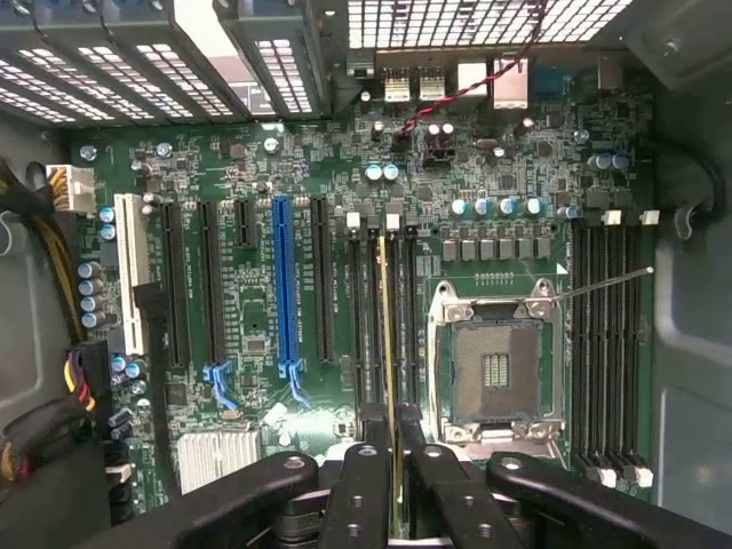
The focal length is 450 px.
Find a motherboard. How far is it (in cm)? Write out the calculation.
Location: (276, 231)
Opposite edges: (83, 306), (652, 284)
Apparent size = sqrt((652 - 83)^2 + (306 - 284)^2) = 569 px
Physical size ≈ 31.8 cm
Depth = focal length * physical size / apparent size = 450 * 31.8 / 569 = 25.1 cm
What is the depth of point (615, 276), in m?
0.249
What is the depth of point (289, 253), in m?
0.247
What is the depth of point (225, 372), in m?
0.248
